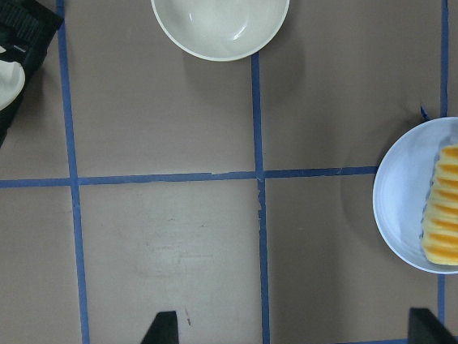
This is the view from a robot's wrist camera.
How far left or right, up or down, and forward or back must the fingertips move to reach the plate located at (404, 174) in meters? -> Right by 0.172 m, up by 0.029 m and forward by 0.339 m.
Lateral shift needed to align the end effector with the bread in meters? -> Right by 0.215 m.
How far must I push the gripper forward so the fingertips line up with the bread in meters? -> About 0.298 m.
